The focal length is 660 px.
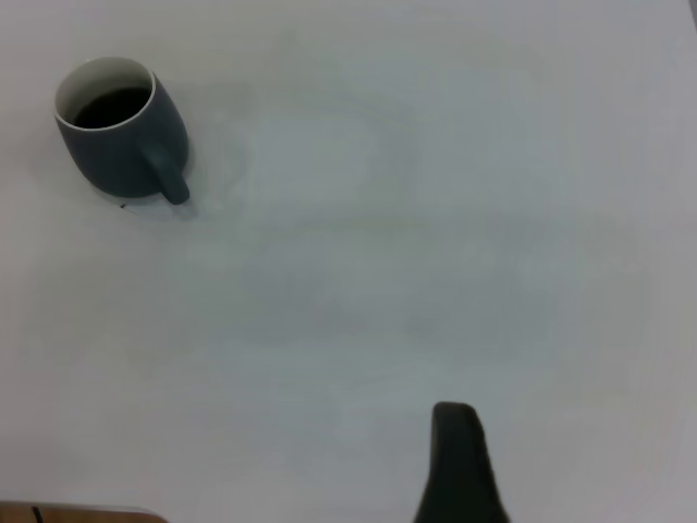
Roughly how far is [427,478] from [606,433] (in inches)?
5.36

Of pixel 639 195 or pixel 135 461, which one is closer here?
pixel 135 461

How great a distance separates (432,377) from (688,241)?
0.25 m

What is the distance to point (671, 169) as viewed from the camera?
1.975 feet

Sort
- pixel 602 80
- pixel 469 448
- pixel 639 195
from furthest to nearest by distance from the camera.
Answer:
pixel 602 80 → pixel 639 195 → pixel 469 448

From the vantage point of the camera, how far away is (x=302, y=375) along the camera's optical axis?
512 millimetres

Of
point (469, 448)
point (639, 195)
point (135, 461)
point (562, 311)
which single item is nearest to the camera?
point (469, 448)

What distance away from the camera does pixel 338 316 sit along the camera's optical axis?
1.755 ft

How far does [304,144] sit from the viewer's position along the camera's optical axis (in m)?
0.62

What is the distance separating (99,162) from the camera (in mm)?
546

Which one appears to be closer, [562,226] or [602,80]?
[562,226]

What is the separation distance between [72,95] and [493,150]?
1.215 feet

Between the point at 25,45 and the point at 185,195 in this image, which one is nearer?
the point at 185,195

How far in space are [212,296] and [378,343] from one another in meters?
0.14

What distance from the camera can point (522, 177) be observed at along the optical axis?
599 mm

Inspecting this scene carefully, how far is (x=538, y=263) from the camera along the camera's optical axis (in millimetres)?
557

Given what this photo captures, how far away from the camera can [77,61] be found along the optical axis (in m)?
0.68

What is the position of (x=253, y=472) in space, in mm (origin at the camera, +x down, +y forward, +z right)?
(147, 477, -64)

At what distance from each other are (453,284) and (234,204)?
0.674 feet

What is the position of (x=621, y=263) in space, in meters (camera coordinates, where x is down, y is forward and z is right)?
(-0.003, 0.556, 0.232)

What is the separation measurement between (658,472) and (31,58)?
2.231 feet

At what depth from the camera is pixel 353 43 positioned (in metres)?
0.69

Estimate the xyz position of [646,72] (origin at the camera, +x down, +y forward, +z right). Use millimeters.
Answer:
(-192, 660, 300)
